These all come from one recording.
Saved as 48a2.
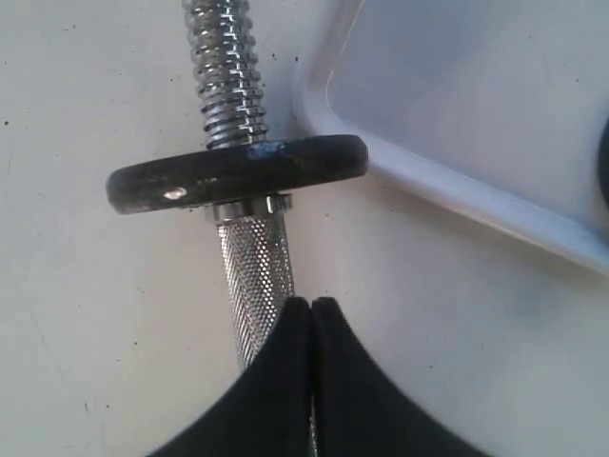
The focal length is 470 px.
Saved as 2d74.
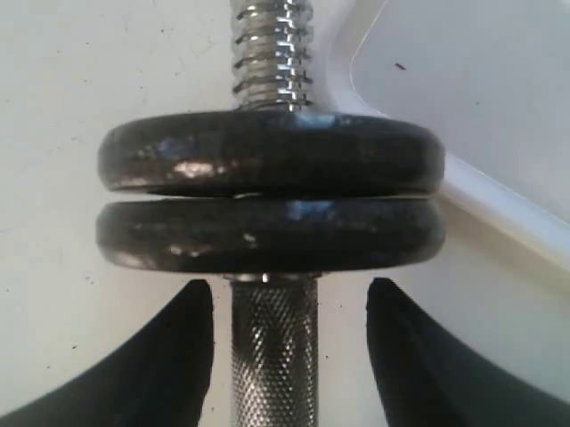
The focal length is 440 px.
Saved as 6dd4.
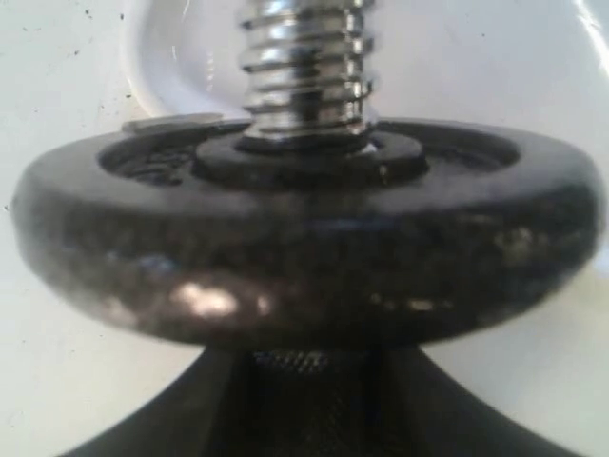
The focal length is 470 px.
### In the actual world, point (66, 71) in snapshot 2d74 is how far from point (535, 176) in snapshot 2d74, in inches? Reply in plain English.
Estimated: 7.6 inches.

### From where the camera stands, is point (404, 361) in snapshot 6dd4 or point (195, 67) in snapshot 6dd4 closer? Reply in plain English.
Going with point (404, 361) in snapshot 6dd4.

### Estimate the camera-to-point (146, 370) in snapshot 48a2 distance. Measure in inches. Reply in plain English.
8.6 inches or so.

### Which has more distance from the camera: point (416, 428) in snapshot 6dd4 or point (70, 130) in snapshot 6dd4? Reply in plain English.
That's point (70, 130) in snapshot 6dd4.

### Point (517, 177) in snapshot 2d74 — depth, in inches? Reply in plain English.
7.3 inches from the camera.

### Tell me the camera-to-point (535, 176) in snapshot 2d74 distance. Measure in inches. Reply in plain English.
Roughly 7.4 inches.

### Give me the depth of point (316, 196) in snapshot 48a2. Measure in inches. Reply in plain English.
Roughly 8.9 inches.

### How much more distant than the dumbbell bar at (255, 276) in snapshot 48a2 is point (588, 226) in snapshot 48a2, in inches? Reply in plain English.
Approximately 3.1 inches.

